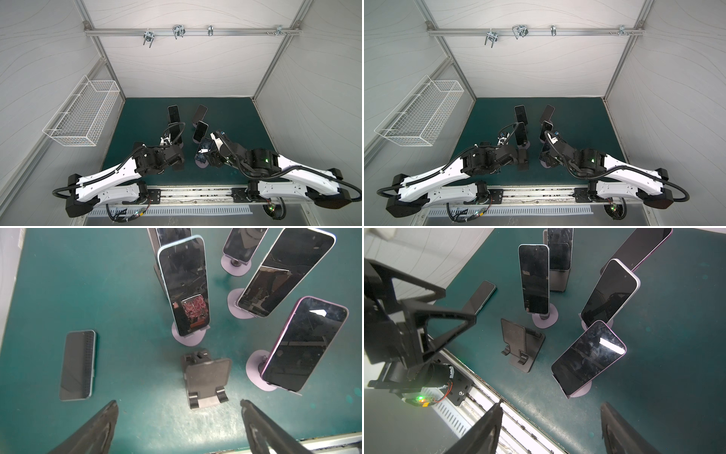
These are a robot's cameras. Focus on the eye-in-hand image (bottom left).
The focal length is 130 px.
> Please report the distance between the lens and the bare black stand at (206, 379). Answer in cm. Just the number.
19.9
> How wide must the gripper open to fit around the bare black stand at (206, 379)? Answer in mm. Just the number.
72
